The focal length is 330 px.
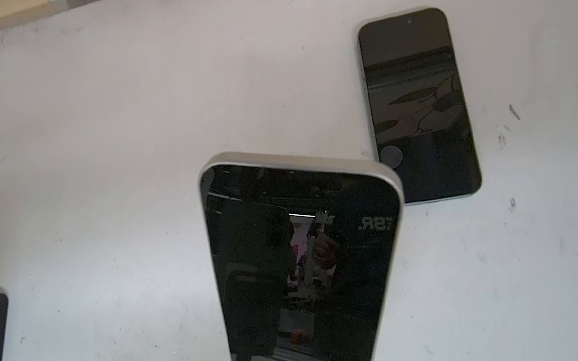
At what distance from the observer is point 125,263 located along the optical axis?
279 millimetres

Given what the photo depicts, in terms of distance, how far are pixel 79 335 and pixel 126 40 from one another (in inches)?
10.62

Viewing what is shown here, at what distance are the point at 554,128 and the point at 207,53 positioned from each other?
298 millimetres

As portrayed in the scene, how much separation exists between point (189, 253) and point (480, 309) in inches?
8.98

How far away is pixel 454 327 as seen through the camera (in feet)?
0.782

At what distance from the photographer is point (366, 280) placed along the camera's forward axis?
127 millimetres

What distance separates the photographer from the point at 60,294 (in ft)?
0.917

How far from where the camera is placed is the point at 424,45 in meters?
0.288

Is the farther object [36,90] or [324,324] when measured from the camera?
[36,90]

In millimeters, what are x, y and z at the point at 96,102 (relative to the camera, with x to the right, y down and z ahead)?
(-194, -72, 324)

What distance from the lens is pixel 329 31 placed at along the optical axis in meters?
0.309

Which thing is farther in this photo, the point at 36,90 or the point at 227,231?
the point at 36,90

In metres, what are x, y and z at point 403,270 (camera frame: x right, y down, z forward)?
(0.087, 0.065, 0.252)

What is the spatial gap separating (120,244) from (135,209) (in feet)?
0.107

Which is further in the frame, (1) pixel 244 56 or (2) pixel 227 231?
(1) pixel 244 56

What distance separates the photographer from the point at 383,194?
0.356 feet

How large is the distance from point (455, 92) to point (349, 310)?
0.210m

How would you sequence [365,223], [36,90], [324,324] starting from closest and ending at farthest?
[365,223] → [324,324] → [36,90]

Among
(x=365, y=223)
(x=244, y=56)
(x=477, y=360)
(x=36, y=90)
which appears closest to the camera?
(x=365, y=223)

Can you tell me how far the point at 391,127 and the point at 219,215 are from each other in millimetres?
194

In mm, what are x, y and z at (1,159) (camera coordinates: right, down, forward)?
(-296, -19, 322)

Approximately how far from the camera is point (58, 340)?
0.884 ft

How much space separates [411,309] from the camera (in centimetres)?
24.5
